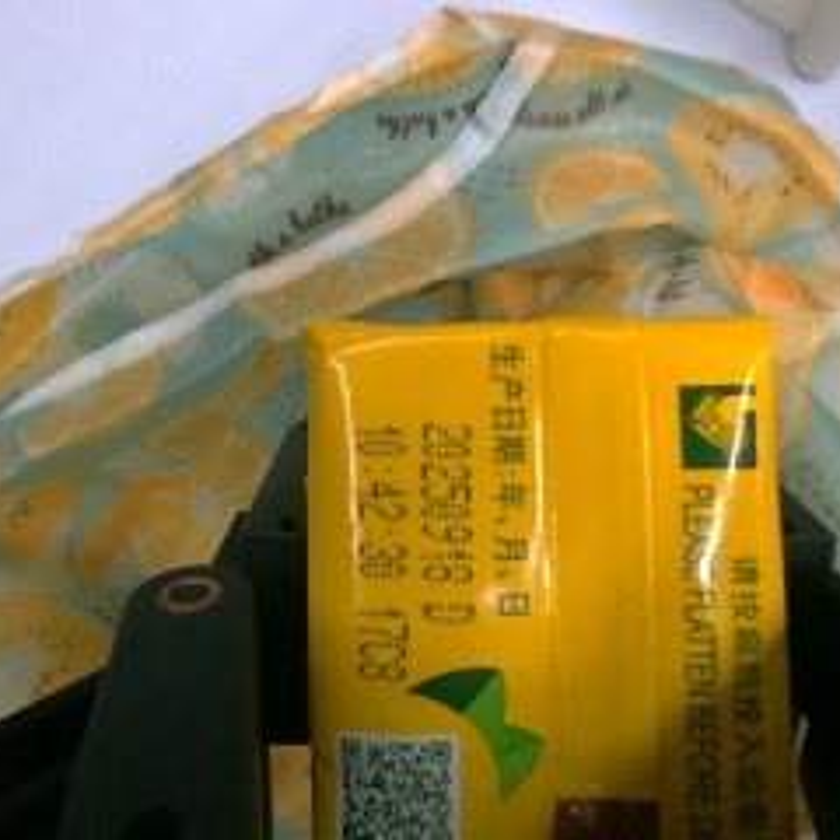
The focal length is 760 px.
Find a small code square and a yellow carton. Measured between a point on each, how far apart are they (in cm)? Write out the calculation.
Small code square: pixel (393, 771), depth ≈ 6.9 cm
Yellow carton: pixel (551, 673), depth ≈ 7.0 cm
Gap in the image plane ≈ 1.7 cm
Depth gap = 7.0 - 6.9 = 0.1 cm
Straight-line distance = √(gap in the image plane² + depth gap²) = √(1.7² + 0.1²) = 1.7 cm
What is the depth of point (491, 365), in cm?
7.2
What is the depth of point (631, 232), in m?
0.164
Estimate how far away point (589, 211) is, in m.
0.157
